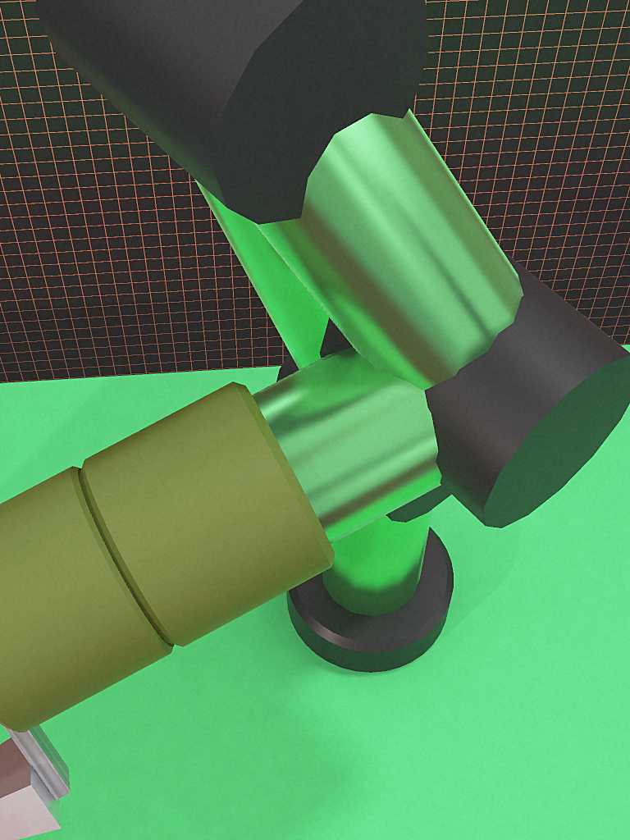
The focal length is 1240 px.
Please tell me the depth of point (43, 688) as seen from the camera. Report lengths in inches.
about 14.6 in
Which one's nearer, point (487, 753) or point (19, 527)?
point (19, 527)
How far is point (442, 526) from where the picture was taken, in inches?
about 29.3 in
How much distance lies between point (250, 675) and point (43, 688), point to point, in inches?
about 12.8 in
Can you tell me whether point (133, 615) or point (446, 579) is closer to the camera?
point (133, 615)
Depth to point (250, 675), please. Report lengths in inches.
about 27.0 in
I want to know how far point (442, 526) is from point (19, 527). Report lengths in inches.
about 16.0 in
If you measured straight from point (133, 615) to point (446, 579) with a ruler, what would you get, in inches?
about 13.4 in
